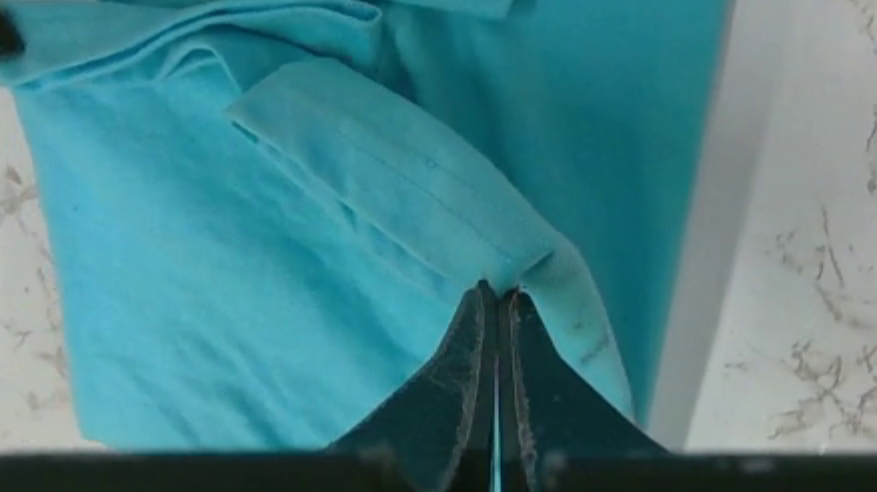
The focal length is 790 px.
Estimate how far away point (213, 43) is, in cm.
21.3
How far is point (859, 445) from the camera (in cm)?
21.1
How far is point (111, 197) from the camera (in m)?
0.243
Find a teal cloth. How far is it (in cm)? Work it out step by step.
Pixel: (389, 61)
Edge pixels: (9, 85), (709, 85)
Span in pixels = 709 − 9 = 700 px
True span ≈ 19.8 cm
Depth = focal length × true span / span in pixels = 790 × 19.8 / 700 = 22.3 cm
